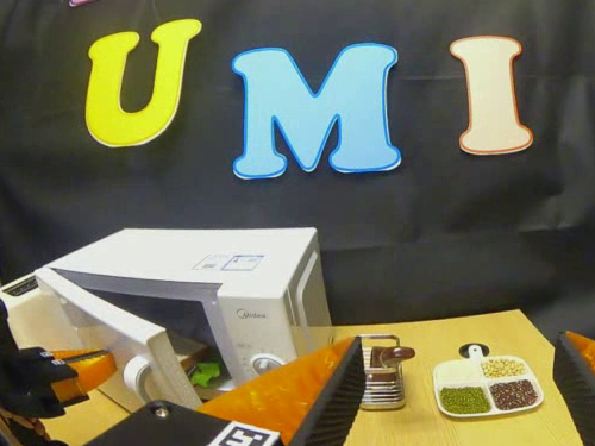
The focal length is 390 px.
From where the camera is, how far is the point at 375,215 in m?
0.759

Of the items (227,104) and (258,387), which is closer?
(258,387)

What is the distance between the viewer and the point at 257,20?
0.735 m

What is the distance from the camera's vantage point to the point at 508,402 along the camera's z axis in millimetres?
401

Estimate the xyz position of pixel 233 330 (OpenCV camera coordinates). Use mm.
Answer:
(-85, 142, 439)

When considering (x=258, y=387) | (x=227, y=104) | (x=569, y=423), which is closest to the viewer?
(x=258, y=387)

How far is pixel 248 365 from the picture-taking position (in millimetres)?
451

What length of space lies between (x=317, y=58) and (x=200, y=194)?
1.321 ft

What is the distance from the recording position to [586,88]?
613 mm

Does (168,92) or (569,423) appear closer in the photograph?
(569,423)

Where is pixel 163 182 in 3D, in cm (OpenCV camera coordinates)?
(-30.8, -8.9, 81.3)

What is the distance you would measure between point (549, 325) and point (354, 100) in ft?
2.393

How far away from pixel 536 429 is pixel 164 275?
51.5cm

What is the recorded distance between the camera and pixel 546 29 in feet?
2.041

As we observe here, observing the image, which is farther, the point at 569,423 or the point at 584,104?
the point at 584,104

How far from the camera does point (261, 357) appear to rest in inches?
17.34

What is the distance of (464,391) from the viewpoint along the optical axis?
0.450 meters

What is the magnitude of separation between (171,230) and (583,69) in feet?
3.254

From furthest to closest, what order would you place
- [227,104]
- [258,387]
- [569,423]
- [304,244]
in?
[227,104], [304,244], [569,423], [258,387]

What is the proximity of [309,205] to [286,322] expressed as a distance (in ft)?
1.286

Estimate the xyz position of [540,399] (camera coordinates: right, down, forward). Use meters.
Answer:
(0.291, 0.286, 0.384)

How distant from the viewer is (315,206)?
0.776 meters

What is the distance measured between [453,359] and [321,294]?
0.262 meters
